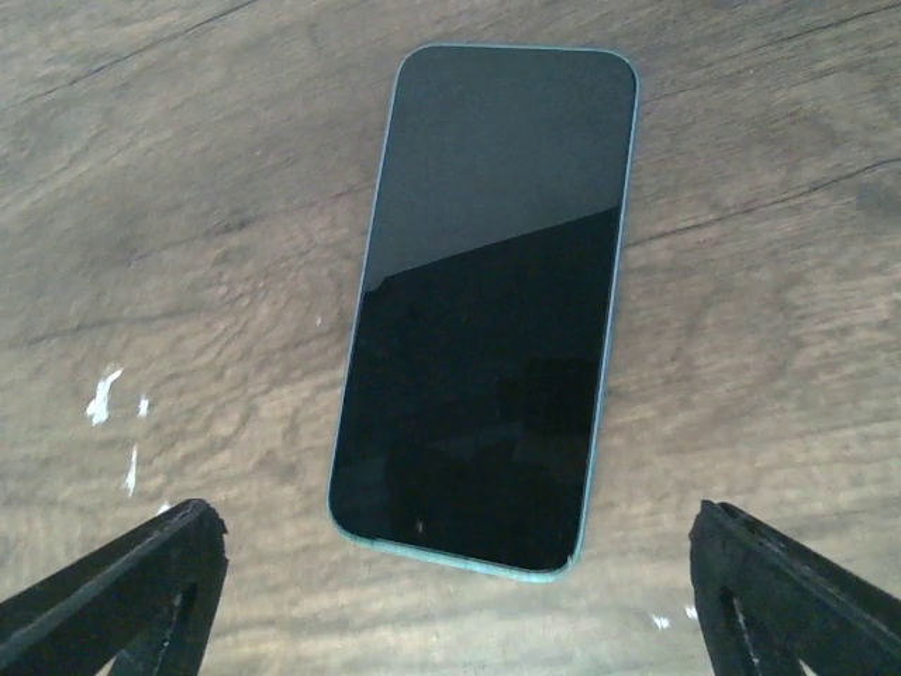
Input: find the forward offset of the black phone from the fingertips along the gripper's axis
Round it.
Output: 7 cm.
